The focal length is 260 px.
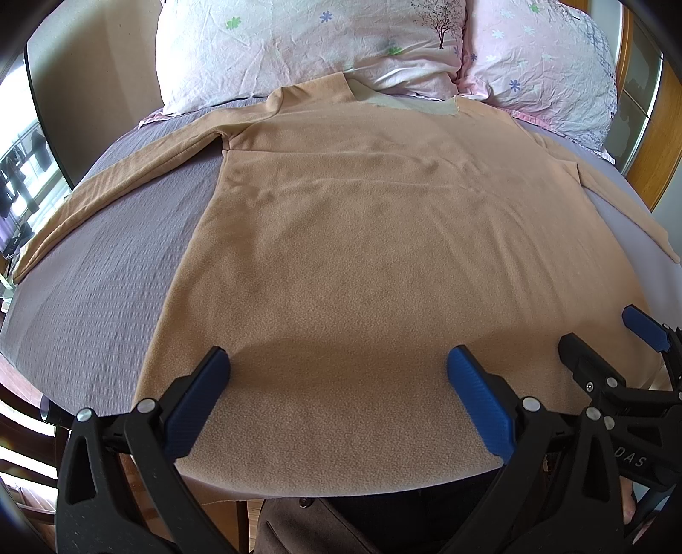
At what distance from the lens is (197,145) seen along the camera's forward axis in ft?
0.636

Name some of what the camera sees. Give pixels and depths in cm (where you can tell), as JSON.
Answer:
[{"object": "grey-purple cover", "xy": [98, 277]}, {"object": "window", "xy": [21, 179]}, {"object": "tan long-sleeved fleece shirt", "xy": [375, 239], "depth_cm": 14.2}]

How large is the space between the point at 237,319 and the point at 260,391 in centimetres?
3.5

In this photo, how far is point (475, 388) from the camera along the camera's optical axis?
0.079 meters

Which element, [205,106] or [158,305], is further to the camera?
[205,106]

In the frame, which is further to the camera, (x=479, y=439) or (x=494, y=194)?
(x=494, y=194)

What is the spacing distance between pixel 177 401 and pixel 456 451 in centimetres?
10.6

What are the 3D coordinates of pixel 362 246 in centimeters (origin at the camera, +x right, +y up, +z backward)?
(1.3, 1.7, -13.8)

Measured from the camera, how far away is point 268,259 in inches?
5.15

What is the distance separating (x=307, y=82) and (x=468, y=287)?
276 mm

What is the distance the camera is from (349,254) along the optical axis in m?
0.135

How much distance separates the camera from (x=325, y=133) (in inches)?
8.00

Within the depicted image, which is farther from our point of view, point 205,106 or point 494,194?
point 205,106

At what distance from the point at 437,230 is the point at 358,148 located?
0.097 metres

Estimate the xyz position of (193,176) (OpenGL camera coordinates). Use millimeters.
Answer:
(-130, 91, -197)

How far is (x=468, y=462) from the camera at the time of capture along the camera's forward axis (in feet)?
0.258

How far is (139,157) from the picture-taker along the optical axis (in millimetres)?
230

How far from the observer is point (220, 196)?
0.515 feet
